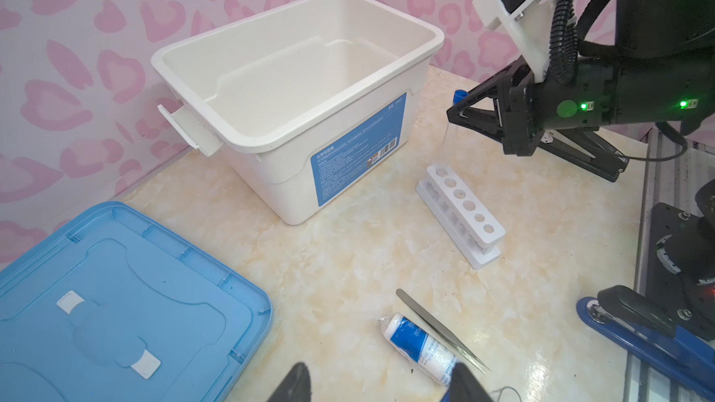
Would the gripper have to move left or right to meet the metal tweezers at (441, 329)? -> The side of the gripper that the metal tweezers at (441, 329) is on is the right.
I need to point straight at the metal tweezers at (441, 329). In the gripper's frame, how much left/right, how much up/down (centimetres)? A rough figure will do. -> The sideways and vertical offset from the gripper's axis to the metal tweezers at (441, 329) is 8 cm right and 17 cm down.
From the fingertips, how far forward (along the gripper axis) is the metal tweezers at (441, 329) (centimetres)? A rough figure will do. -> Along the gripper's pointing direction, the metal tweezers at (441, 329) lies ahead of the fingertips by 18 cm.
